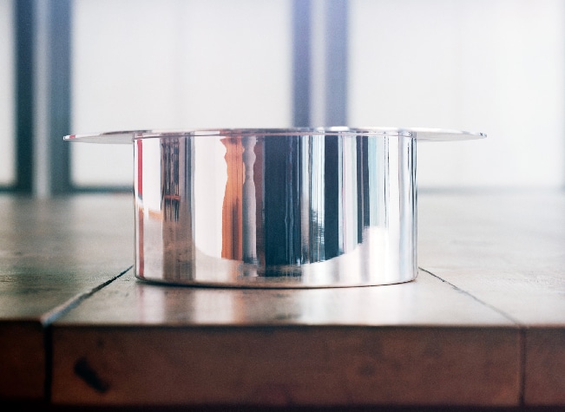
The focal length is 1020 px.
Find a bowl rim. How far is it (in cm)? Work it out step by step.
Location: (272, 133)
Endpoints: (63, 136), (483, 133)
Size in pixels = √((483 − 63)² + (136 − 133)²) = 420 px
Physical size ≈ 27.3 cm
Depth = focal length × physical size ÷ size in pixels = 1020 × 27.3 ÷ 420 = 66.3 cm
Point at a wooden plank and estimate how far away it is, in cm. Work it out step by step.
Location: (285, 343)
Endpoints: (55, 346), (517, 346)
Size in pixels = 517 − 55 = 462 px
Physical size ≈ 23.6 cm
Depth = focal length × physical size ÷ size in pixels = 1020 × 23.6 ÷ 462 = 52.1 cm
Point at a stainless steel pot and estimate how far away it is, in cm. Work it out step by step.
Location: (276, 204)
Endpoints: (64, 138), (415, 204)
Size in pixels = √((415 − 64)² + (204 − 138)²) = 357 px
Physical size ≈ 22.2 cm
Depth = focal length × physical size ÷ size in pixels = 1020 × 22.2 ÷ 357 = 63.4 cm
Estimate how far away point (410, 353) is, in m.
0.519
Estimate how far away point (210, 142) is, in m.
0.630
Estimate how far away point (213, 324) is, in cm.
52.2
